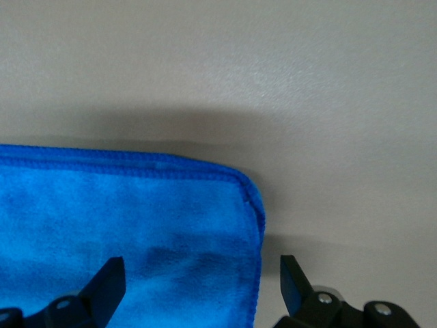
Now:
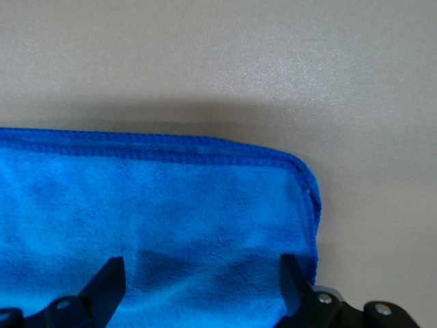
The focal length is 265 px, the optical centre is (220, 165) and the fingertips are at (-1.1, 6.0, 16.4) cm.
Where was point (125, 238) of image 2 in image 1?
[92, 245]
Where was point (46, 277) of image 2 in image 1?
[16, 281]
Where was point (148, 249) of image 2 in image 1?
[112, 254]
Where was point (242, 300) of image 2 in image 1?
[196, 300]
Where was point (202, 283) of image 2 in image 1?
[161, 285]
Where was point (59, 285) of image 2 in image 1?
[28, 289]
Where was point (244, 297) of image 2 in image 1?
[199, 298]
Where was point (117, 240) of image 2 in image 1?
[83, 246]
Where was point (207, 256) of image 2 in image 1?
[164, 260]
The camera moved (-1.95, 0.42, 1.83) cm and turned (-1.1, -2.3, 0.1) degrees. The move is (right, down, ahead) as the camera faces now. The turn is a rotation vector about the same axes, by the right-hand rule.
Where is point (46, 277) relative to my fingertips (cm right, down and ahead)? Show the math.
In image 1: (16, 281)
Lens distortion: small
Corrected for the turn = (16, 281) rotated by (1.1, 2.3, -0.1) degrees = (34, 272)
Shift in x = 34 - 46 = -12 px
Pixels from centre = 34 - 220 = -186 px
Depth = (focal length · move right - pixels from centre · move ahead) / shift = (265 · (-1.95) - (-186) · 1.83) / (-12) = (-516.75 - (-340.38)) / (-12) = -176.37 / (-12) = 14.7 cm
Right of the camera = (x - centre x) · depth / focal length = (46 - 220) · 14.7 / 265 = -9.7 cm
Down from the camera = (y - centre y) · depth / focal length = (277 - 165) · 14.7 / 265 = 6.2 cm
From the fingertips = (right, down, depth) - fingertips = (-9.7, 6.2, 14.7) - (-1.1, 6.0, 16.4) = (-8.6, 0.2, -1.7) cm
Between the fingers? no
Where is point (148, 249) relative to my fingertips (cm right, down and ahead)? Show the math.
In image 1: (112, 254)
Lens distortion: small
Corrected for the turn = (112, 254) rotated by (1.1, 2.3, -0.1) degrees = (125, 247)
Shift in x = 125 - 148 = -23 px
Pixels from centre = 125 - 220 = -95 px
Depth = (focal length · move right - pixels from centre · move ahead) / shift = (265 · (-1.95) - (-95) · 1.83) / (-23) = (-516.75 - (-173.85)) / (-23) = -342.9 / (-23) = 14.9 cm
Right of the camera = (x - centre x) · depth / focal length = (148 - 220) · 14.9 / 265 = -4.0 cm
Down from the camera = (y - centre y) · depth / focal length = (249 - 165) · 14.9 / 265 = 4.7 cm
From the fingertips = (right, down, depth) - fingertips = (-4.0, 4.7, 14.9) - (-1.1, 6.0, 16.4) = (-2.9, -1.3, -1.5) cm
Between the fingers? maybe
